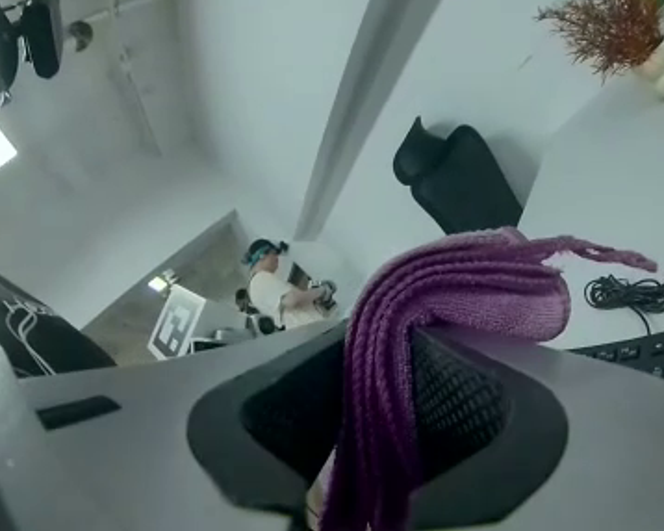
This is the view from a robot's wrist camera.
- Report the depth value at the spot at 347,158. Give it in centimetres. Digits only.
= 149.7
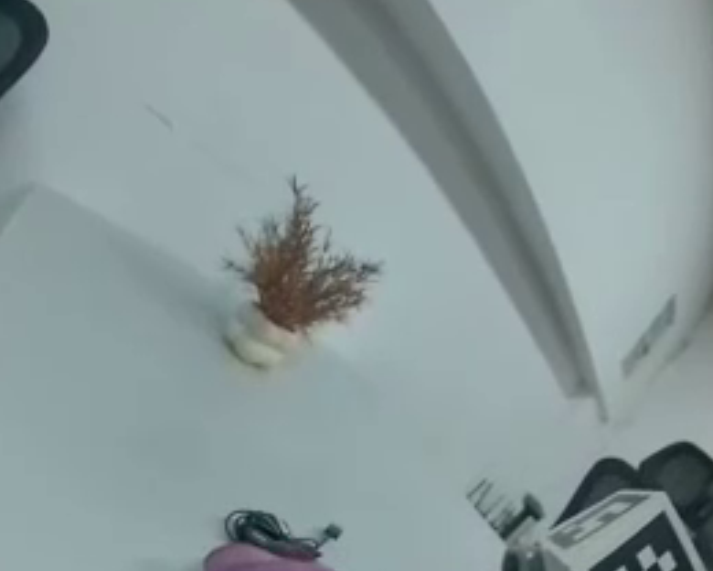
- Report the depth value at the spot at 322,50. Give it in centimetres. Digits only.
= 86.9
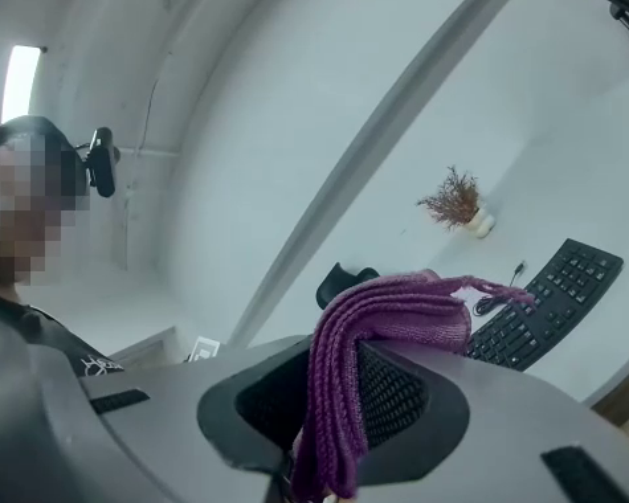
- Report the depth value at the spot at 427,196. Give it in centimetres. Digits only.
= 94.9
